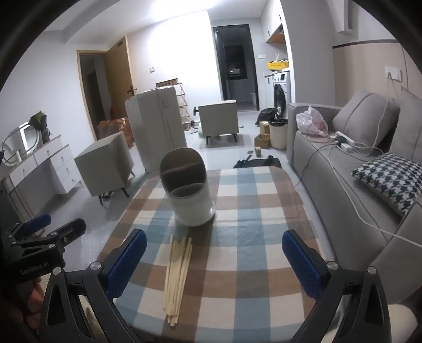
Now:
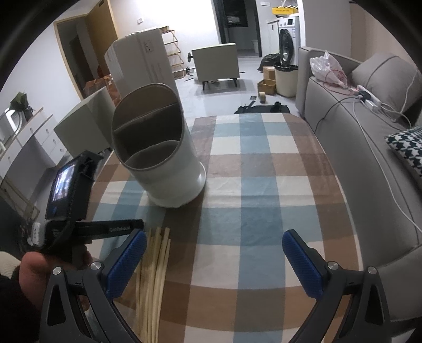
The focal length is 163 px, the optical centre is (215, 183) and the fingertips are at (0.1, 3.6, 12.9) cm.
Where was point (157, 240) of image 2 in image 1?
[183, 245]
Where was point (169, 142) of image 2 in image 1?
[197, 184]
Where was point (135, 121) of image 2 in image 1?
[175, 170]
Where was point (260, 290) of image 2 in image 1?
[251, 270]
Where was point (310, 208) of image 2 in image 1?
[282, 224]
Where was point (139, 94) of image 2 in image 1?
[177, 152]
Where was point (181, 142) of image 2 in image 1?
[204, 184]
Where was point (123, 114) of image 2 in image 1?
[167, 164]
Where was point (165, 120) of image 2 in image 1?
[193, 171]
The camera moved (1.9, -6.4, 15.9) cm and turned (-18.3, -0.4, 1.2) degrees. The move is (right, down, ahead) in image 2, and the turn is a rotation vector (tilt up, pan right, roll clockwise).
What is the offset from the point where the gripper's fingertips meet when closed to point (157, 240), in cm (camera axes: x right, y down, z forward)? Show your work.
Match in image 1: (183, 245)
Lens distortion: small
Without the rotation = (183, 245) rotated by (18.3, 0.4, -1.2) degrees = (187, 191)
Shift in y = 191 − 240 = -49 px
Pixels from centre = 191 − 183 = 8 px
Depth = (focal length × move down − pixels from centre × move ahead) / shift = (163 × (-6.4) − 8 × 15.9) / (-49) = (-1043.2 − 127.2) / (-49) = -1170.4 / (-49) = 23.9 cm
Right of the camera ≈ -9.3 cm
Down from the camera ≈ 9.1 cm
From the fingertips = (right, down, depth) − fingertips = (-9.3, 9.1, 23.9) − (0.1, 3.6, 12.9) = (-9.4, 5.5, 11.0) cm
Between the fingers? no
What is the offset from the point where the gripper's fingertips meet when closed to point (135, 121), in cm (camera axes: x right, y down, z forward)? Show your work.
Match in image 1: (175, 170)
Lens distortion: too large to triangulate
Estimated depth ≈ 20.2 cm
Right of the camera ≈ -11.5 cm
Down from the camera ≈ -8.9 cm
From the fingertips = (right, down, depth) − fingertips = (-11.5, -8.9, 20.2) − (0.1, 3.6, 12.9) = (-11.6, -12.5, 7.3) cm
Between the fingers? no
